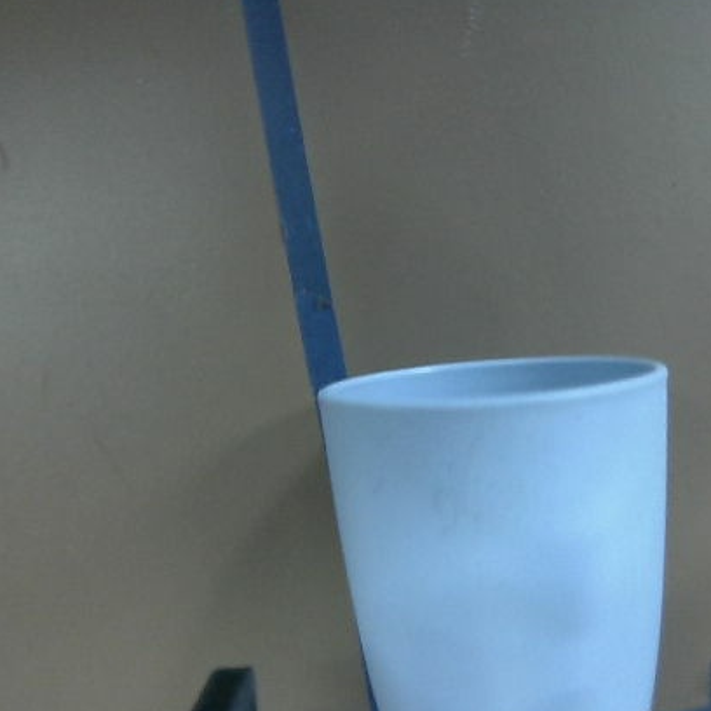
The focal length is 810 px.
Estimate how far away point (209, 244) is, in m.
0.209
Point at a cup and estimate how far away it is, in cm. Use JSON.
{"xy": [502, 483], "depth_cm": 15.2}
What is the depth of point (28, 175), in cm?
20.2
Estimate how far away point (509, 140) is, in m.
0.219
